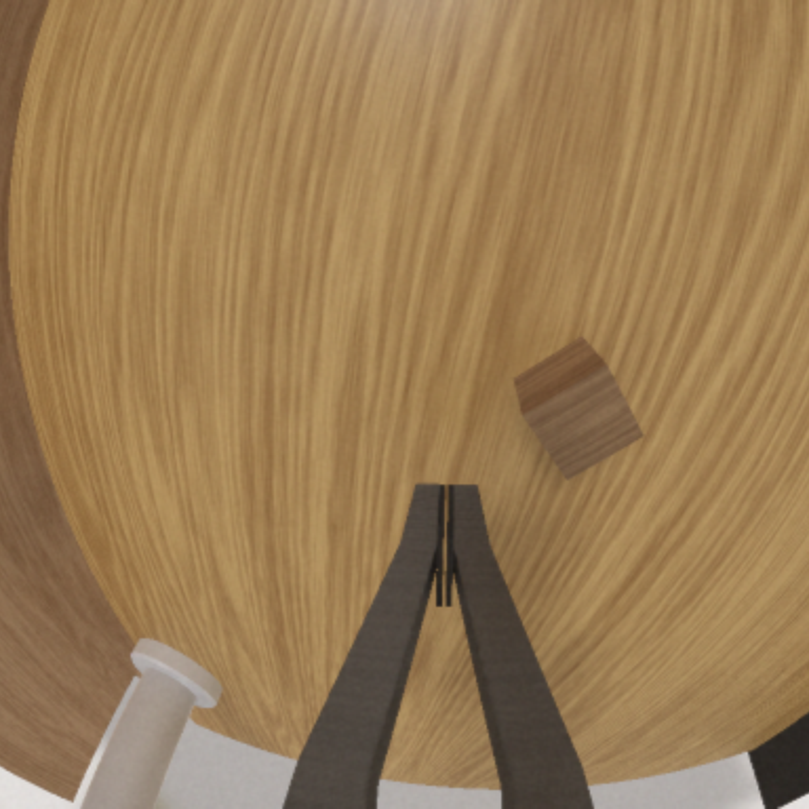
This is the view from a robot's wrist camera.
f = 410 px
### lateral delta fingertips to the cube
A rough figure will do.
34 millimeters right

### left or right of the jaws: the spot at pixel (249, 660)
Left

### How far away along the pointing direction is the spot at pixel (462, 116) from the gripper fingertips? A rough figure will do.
23 millimeters

